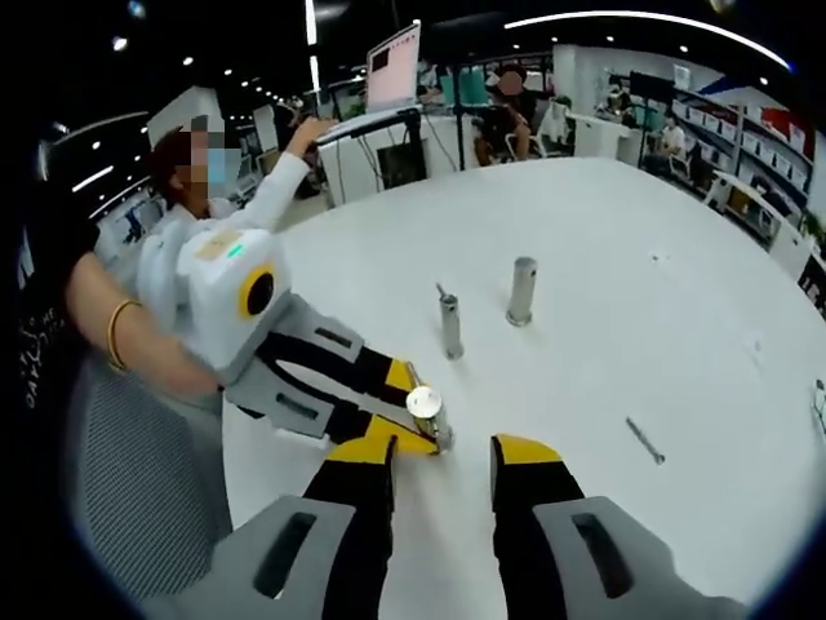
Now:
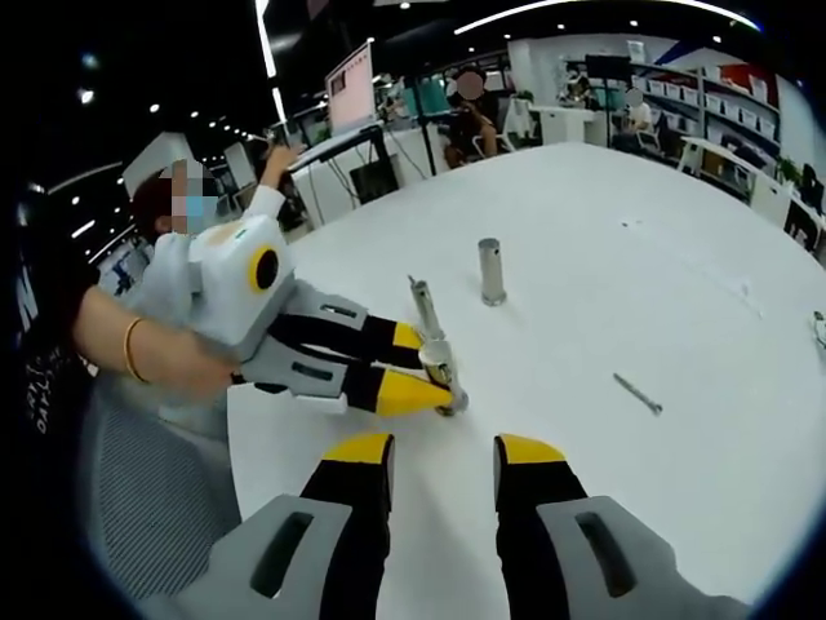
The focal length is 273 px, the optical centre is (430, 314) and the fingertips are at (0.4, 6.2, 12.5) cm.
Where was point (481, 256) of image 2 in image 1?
[516, 274]
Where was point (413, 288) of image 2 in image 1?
[442, 301]
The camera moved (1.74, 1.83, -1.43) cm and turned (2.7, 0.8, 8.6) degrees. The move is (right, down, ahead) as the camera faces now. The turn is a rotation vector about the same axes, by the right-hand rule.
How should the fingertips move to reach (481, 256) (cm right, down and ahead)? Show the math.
In image 1: (516, 274)
Lens distortion: too large to triangulate
Depth ≈ 23.4 cm
Right of the camera ≈ 4.5 cm
Down from the camera ≈ -5.1 cm
Offset = (right, down, depth) - fingertips = (4.5, -5.1, 23.4) - (0.4, 6.2, 12.5) = (4.1, -11.3, 10.9) cm
Would the fingertips close on that exact spot? no
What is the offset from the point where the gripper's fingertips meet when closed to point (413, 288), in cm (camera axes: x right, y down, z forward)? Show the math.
In image 1: (442, 301)
Lens distortion: small
Corrected for the turn = (442, 301) rotated by (-2.7, -0.8, -8.6) degrees = (437, 312)
Shift in x = 437 - 413 = 24 px
Pixels from centre = 437 - 430 = 7 px
Depth = (focal length × move right - pixels from centre × move ahead) / shift = (273 × 1.74 - 7 × (-1.43)) / 24 = (475.02 - (-10.01)) / 24 = 485.03 / 24 = 20.2 cm
Right of the camera = (x - centre x) × depth / focal length = (413 - 430) × 20.2 / 273 = -1.3 cm
Down from the camera = (y - centre y) × depth / focal length = (288 - 314) × 20.2 / 273 = -1.9 cm
Offset = (right, down, depth) - fingertips = (-1.3, -1.9, 20.2) - (0.4, 6.2, 12.5) = (-1.7, -8.1, 7.7) cm
Would the fingertips close on that exact spot? no
